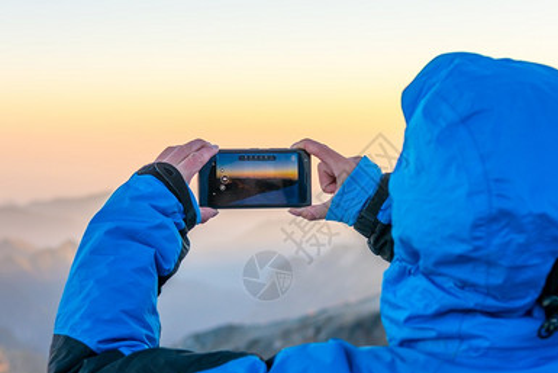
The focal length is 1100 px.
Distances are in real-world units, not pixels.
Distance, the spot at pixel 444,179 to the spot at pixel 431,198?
My estimate is 0.1 ft.

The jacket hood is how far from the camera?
The jacket hood sits about 4.1 ft away.

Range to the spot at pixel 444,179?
Roughly 4.2 ft.

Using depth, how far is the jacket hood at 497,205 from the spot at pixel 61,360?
Looks like 2.0 ft.

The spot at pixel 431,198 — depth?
Close to 4.2 ft.

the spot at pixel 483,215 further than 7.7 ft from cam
No

